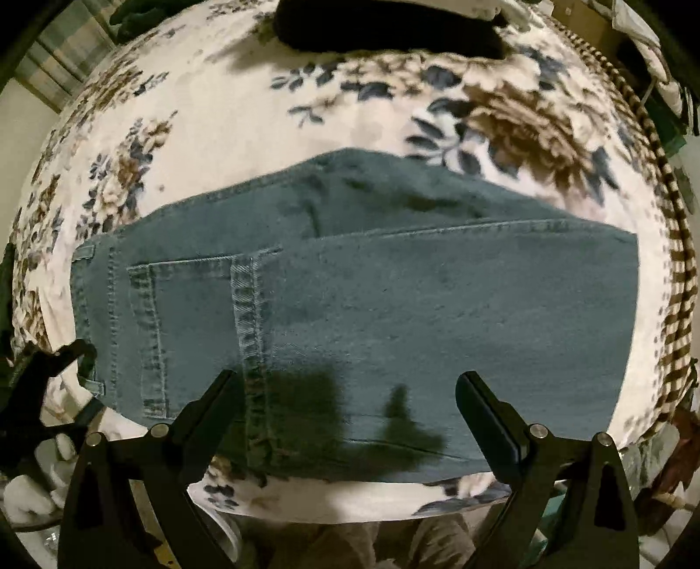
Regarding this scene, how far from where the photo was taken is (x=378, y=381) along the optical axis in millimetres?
179

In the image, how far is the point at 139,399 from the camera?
0.636 ft

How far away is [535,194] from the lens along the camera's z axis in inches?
7.35

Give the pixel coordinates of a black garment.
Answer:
(385, 26)

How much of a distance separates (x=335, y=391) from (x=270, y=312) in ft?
0.238

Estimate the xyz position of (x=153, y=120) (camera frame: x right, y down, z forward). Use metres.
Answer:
(-0.284, -0.258, 0.249)

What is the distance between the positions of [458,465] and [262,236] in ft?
0.778

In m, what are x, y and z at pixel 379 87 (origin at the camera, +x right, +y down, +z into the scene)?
(0.033, -0.216, 0.215)

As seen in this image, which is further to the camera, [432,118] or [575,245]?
[432,118]

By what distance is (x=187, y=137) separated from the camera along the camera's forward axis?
0.232 m

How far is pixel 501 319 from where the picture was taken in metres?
0.171

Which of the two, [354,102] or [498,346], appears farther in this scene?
[354,102]

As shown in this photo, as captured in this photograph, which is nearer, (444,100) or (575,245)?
(575,245)

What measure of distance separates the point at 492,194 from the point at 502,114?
13.1 centimetres

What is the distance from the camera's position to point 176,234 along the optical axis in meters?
0.197

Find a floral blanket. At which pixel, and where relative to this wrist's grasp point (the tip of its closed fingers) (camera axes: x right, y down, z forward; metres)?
(245,114), offset (-0.112, -0.234, 0.097)

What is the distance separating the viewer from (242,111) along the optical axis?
0.227m

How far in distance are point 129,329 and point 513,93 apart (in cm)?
49.4

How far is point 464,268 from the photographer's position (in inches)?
6.80
